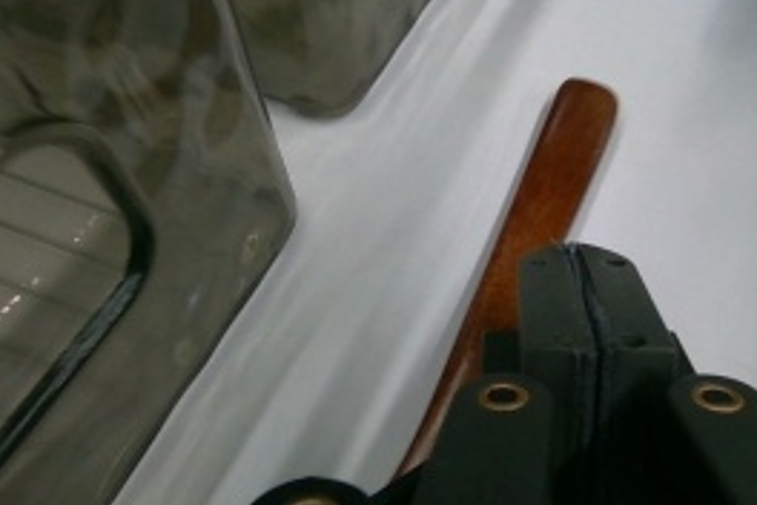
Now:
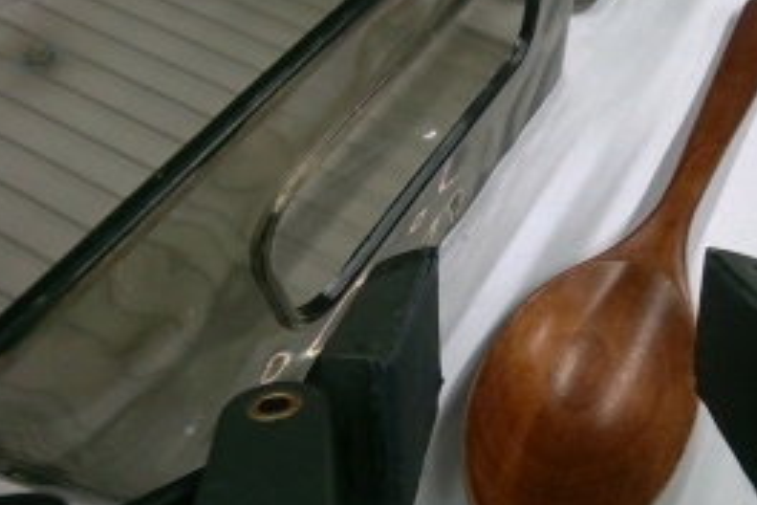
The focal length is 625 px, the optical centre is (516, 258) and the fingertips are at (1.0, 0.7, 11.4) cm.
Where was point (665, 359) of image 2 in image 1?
out of view
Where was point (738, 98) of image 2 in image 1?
[538, 244]
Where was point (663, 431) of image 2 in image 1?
out of view
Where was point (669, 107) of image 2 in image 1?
[451, 261]
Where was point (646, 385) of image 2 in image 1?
out of view
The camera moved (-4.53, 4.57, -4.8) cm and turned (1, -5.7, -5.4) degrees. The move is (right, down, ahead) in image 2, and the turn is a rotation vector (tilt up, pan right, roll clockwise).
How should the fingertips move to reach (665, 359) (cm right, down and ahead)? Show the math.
Same point in image 1: out of view, so can't triangulate
Estimated depth ≈ 11.3 cm
Right of the camera = (x - centre x) × depth / focal length = (665 - 516) × 11.3 / 625 = 2.7 cm
Down from the camera = (y - centre y) × depth / focal length = (359 - 258) × 11.3 / 625 = 1.8 cm
Offset = (right, down, depth) - fingertips = (2.7, 1.8, 11.3) - (1.0, 0.7, 11.4) = (1.7, 1.1, -0.1) cm
If I closed now, would that point be between the fingertips? maybe
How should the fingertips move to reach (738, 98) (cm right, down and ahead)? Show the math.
Same point in image 1: (538, 244)
Lens distortion: small
Without the rotation = (538, 244) rotated by (-1, 5.7, 5.4) degrees = (601, 260)
Parallax in y = 260 - 98 = 162 px
Pixels from centre = 260 - 258 = 2 px
Depth = (focal length × move down - pixels from centre × move ahead) / parallax = (625 × 4.57 - 2 × (-4.8)) / 162 = (2856.25 - (-9.6)) / 162 = 2865.85 / 162 = 17.7 cm
Right of the camera = (x - centre x) × depth / focal length = (738 - 516) × 17.7 / 625 = 6.3 cm
Down from the camera = (y - centre y) × depth / focal length = (98 - 258) × 17.7 / 625 = -4.5 cm
Offset = (right, down, depth) - fingertips = (6.3, -4.5, 17.7) - (1.0, 0.7, 11.4) = (5.3, -5.2, 6.3) cm
If I closed now, would that point be between the fingertips? no
